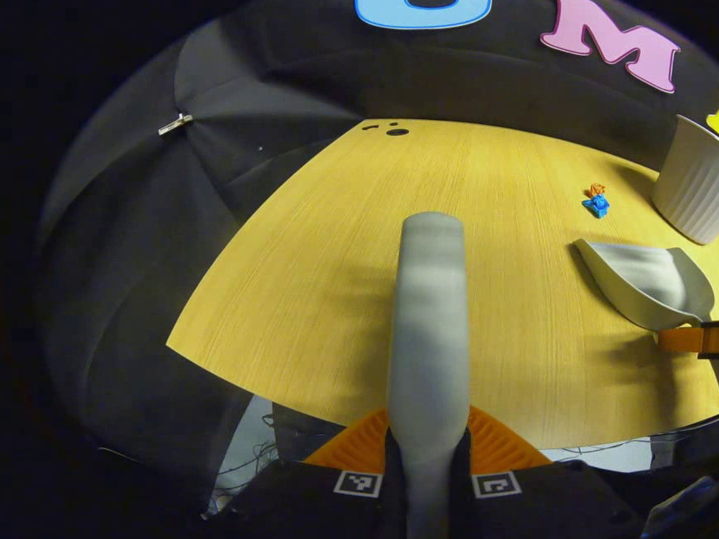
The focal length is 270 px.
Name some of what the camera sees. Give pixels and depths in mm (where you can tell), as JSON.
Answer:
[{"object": "yellow wooden table", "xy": [358, 257], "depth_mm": 306}, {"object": "broom handle", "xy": [429, 315], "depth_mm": 114}, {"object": "small metal clip", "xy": [175, 124]}]

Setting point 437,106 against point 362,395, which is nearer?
point 362,395

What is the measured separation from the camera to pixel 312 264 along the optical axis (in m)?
0.31

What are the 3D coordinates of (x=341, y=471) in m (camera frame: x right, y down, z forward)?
(-0.012, 0.074, 0.064)

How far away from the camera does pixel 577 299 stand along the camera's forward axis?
0.21 meters

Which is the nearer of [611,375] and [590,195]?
[611,375]

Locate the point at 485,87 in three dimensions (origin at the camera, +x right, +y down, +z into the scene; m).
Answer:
(0.256, -0.507, 0.445)

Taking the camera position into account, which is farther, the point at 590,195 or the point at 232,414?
the point at 232,414

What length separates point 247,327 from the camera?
276mm

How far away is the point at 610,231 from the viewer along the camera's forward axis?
25.9cm

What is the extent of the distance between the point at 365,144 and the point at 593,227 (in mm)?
484

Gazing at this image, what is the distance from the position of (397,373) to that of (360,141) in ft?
1.95

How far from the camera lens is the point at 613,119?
31.2cm

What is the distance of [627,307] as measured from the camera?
170 millimetres

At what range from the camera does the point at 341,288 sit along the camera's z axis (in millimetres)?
282

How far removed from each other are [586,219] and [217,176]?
0.78 meters

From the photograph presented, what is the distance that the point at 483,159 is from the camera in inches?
16.67

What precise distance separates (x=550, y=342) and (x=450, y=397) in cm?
17.2
